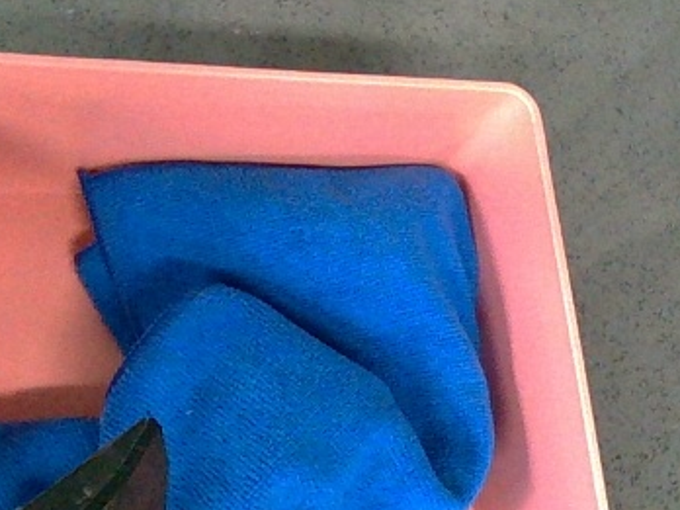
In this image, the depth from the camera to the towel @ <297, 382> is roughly 289mm.
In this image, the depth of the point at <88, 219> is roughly 363mm.
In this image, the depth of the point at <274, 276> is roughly 320mm.
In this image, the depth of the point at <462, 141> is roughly 358mm.
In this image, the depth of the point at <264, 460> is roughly 273mm.
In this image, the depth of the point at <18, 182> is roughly 353mm.
